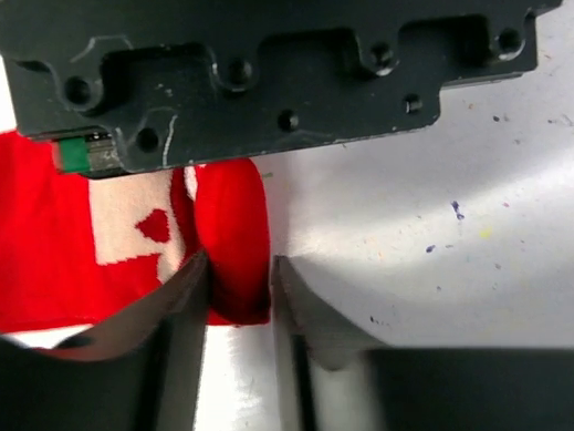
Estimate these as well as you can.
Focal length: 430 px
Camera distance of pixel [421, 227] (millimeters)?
152 millimeters
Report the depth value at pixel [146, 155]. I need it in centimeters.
6.1 centimeters
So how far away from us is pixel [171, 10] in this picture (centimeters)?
5.4 centimeters
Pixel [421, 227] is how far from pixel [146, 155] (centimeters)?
11.4 centimeters
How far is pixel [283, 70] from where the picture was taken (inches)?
2.5 inches
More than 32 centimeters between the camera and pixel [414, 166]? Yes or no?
no
